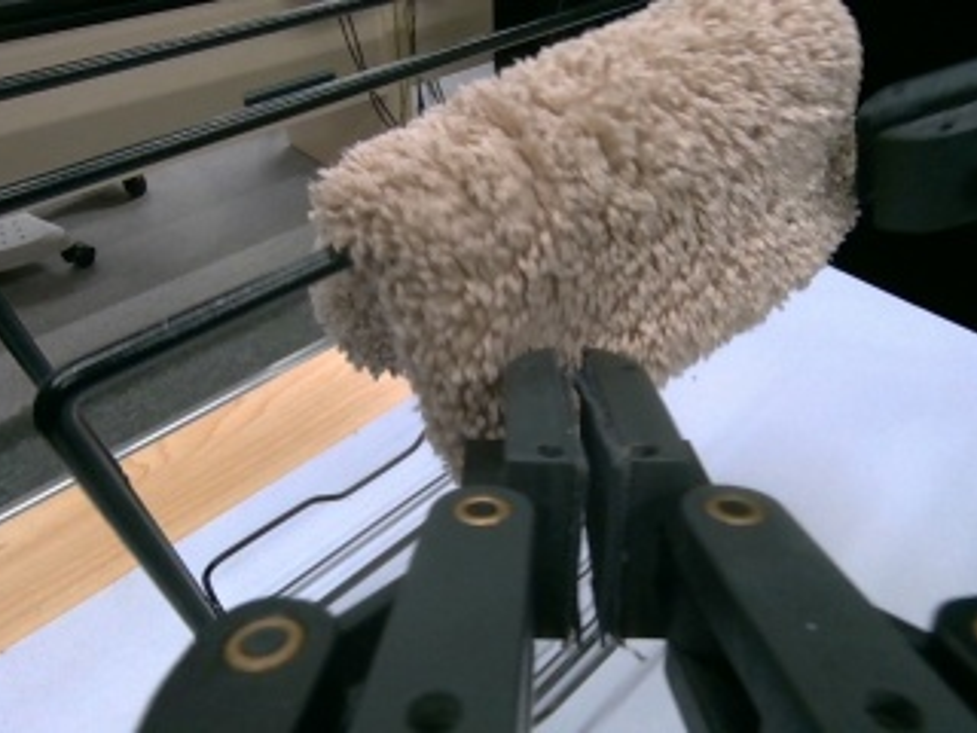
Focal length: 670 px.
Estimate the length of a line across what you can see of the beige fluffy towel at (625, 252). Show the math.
Physical span ≈ 6.6 cm
Opposite edges: (533, 59), (681, 367)
Apparent span = √((681 − 533)² + (367 − 59)²) = 342 px
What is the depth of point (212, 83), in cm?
124.8
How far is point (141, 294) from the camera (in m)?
1.479
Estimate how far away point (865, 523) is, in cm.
37.4
